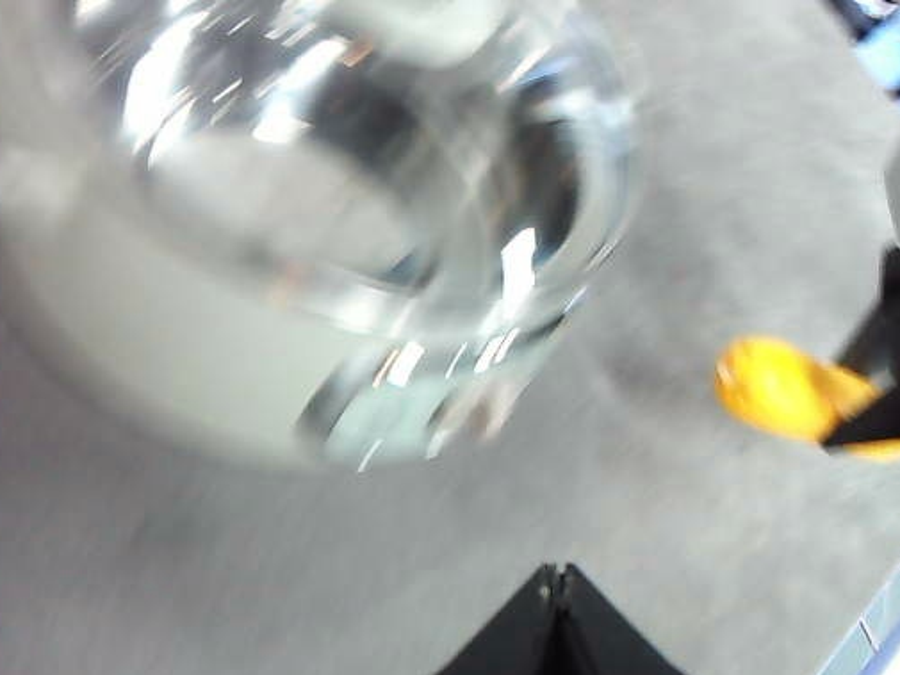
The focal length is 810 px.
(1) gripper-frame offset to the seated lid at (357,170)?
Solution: left by 10.9 centimeters, up by 4.9 centimeters and forward by 35.0 centimeters
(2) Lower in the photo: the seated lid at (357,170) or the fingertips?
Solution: the fingertips
